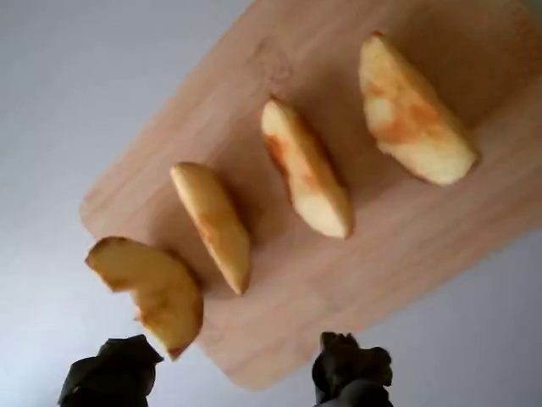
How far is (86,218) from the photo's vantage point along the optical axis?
229 millimetres

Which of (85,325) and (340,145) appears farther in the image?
(85,325)

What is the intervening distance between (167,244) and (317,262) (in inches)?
4.23

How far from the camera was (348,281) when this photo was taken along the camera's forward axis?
0.192 m

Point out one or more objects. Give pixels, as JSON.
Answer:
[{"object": "stubby end slice", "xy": [152, 292]}]

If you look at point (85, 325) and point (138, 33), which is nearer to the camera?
point (138, 33)

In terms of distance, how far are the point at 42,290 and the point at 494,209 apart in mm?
338

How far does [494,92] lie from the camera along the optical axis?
14.9cm

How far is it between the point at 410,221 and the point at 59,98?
0.250 meters

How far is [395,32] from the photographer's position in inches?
6.00

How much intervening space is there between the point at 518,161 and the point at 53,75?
296 mm

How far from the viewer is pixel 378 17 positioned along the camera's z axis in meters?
0.153

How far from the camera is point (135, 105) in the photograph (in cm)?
19.8

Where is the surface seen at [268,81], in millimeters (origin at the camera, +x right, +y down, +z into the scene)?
(13, -82, 172)

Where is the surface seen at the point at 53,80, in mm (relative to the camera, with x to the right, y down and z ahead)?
(-138, -101, 210)

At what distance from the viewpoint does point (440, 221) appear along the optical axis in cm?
17.1

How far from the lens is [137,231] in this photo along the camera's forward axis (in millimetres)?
220
